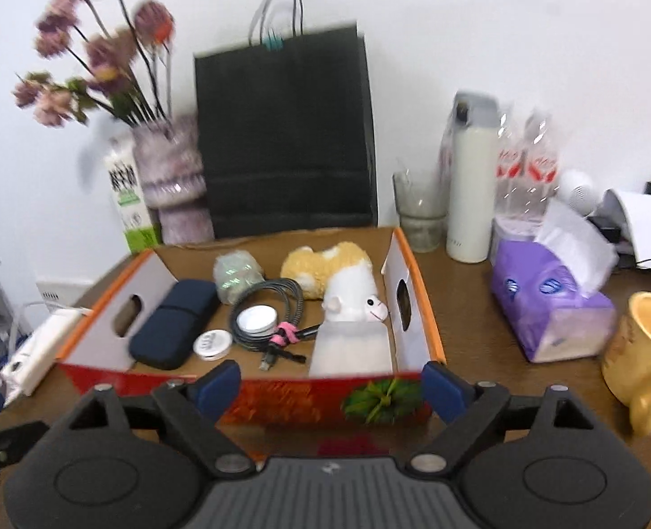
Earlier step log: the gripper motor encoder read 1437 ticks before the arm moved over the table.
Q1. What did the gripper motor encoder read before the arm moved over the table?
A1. It read 1437 ticks.

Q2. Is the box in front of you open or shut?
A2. The box is open at the top, with its contents in view.

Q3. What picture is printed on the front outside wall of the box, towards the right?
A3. There is a green leafy plant design printed on the red wall.

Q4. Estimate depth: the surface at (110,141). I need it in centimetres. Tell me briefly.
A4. I'd say 50.5 cm.

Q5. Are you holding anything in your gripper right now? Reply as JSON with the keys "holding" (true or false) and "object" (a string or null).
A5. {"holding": false, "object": null}

